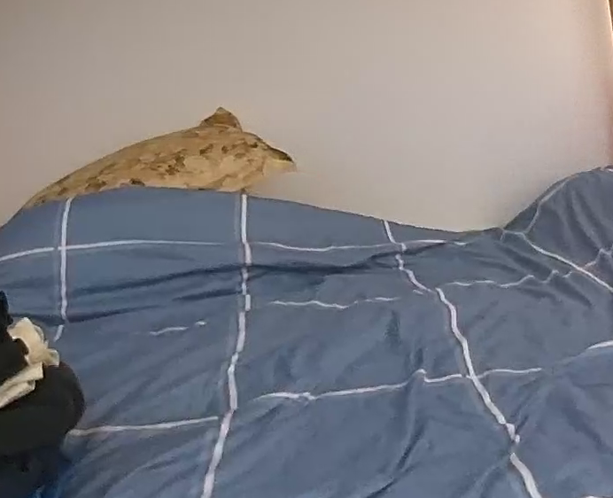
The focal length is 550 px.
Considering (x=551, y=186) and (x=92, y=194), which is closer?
(x=92, y=194)

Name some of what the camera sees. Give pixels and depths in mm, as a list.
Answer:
- blue checked duvet (438, 437): 538 mm

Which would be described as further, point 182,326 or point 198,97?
point 198,97

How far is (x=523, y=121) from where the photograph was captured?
1.396 m

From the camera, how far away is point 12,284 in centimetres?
92.0

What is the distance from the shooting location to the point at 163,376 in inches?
26.75

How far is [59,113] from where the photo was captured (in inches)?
53.46

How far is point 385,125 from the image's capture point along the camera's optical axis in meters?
1.390

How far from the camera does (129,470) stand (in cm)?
52.0

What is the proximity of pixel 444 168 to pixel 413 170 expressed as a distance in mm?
84

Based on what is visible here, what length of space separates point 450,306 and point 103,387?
0.522m

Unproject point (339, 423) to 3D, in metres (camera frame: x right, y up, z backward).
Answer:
(0.038, -0.192, -0.585)

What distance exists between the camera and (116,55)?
1339mm

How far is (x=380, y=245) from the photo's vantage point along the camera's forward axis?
113.8 centimetres

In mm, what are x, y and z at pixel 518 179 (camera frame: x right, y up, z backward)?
(571, 211, -1411)

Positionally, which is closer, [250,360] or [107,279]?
[250,360]

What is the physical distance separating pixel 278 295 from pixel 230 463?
17.28 inches

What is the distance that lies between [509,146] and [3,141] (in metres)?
1.375
